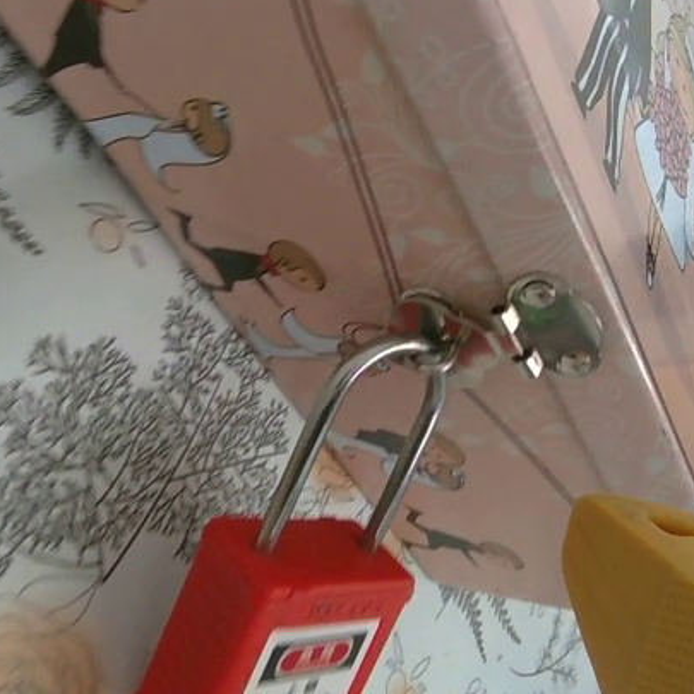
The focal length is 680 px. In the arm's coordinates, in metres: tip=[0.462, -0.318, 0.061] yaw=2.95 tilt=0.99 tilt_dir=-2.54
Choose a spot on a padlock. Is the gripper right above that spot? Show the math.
Padlock: at (288, 607)
Spot straight below the gripper: (80, 504)
Error right in the picture ≈ 0.015 m
Error up in the picture ≈ -0.014 m
Picture right, in the arm's axes = (cos(yaw), sin(yaw)) = (cos(2.95), sin(2.95)) = (-0.982, 0.190)
Picture up, in the arm's axes = (-sin(yaw), cos(yaw)) = (-0.190, -0.982)
Move = error right × picture right + error up × picture up = 0.015 × (-0.982, 0.190) + (-0.014) × (-0.190, -0.982) = (-0.012, 0.017) m
Goal = tip + move = (0.462, -0.318) + (-0.012, 0.017) = (0.450, -0.301) m
Length of the move = √((-0.012)² + 0.017²) = 0.021 m
Lined up (within 0.02 m)? 0.021 ≥ 0.02, so no
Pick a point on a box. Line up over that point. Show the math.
Box: at (367, 86)
Spot straight below the gripper: (80, 504)
Error right in the picture ≈ 0.003 m
Error up in the picture ≈ 0.062 m
Picture right, in the arm's axes = (cos(yaw), sin(yaw)) = (cos(2.95), sin(2.95)) = (-0.982, 0.190)
Picture up, in the arm's axes = (-sin(yaw), cos(yaw)) = (-0.190, -0.982)
Move = error right × picture right + error up × picture up = 0.003 × (-0.982, 0.190) + 0.062 × (-0.190, -0.982) = (-0.015, -0.060) m
Goal = tip + move = (0.462, -0.318) + (-0.015, -0.060) = (0.447, -0.378) m
Length of the move = √((-0.015)² + (-0.060)²) = 0.062 m
Already lined up (within 0.02 m)? 0.062 ≥ 0.02, so no
